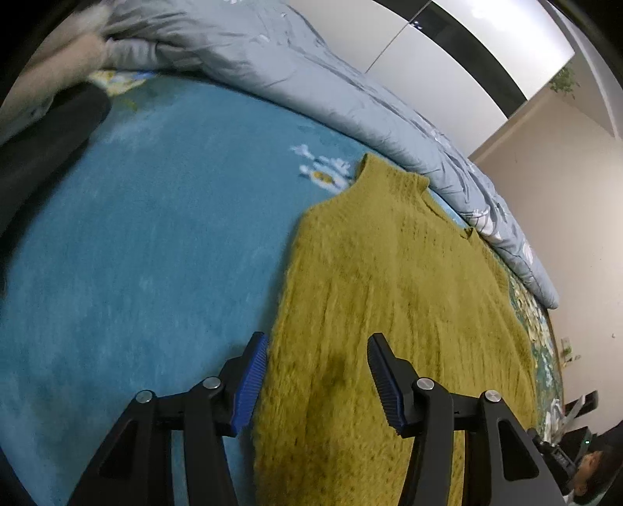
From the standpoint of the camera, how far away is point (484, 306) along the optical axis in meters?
0.27

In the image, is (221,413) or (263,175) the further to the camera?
(263,175)

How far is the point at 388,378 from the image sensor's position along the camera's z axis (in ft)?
0.28

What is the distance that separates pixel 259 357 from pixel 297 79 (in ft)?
1.33

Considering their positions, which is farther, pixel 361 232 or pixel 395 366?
pixel 361 232

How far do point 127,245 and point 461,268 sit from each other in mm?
364

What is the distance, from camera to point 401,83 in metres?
1.12

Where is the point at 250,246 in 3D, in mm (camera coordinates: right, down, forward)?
(-45, -17, 170)

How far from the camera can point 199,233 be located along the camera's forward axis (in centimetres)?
15.4

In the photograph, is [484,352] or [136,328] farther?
[484,352]

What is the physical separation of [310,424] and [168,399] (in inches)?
3.13

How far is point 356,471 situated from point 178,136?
1.040ft

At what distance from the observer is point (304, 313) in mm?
149

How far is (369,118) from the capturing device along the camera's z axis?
35.5 cm

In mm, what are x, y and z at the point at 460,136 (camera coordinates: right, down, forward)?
(1092, -995, 1315)

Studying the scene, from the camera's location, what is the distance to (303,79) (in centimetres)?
31.1

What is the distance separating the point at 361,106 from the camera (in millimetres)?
362

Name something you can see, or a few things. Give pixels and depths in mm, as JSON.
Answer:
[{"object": "quilt", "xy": [296, 74], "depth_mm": 307}]
